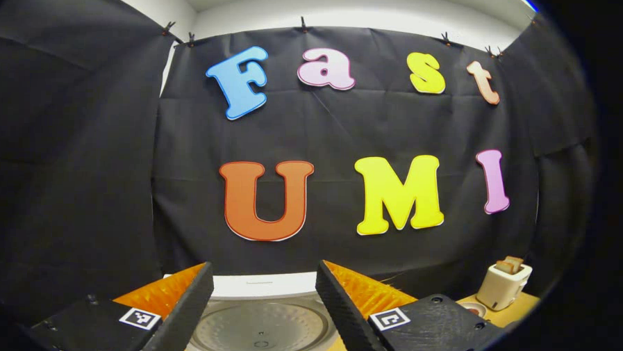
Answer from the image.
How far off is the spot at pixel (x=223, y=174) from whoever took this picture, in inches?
26.5
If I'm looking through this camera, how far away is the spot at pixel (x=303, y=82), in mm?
746
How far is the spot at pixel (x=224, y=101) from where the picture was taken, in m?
0.733
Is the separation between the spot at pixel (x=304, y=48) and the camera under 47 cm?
Nope
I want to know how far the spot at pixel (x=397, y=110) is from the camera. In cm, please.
74.3
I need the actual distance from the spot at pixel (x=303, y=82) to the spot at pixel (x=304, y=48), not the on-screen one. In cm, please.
20.4
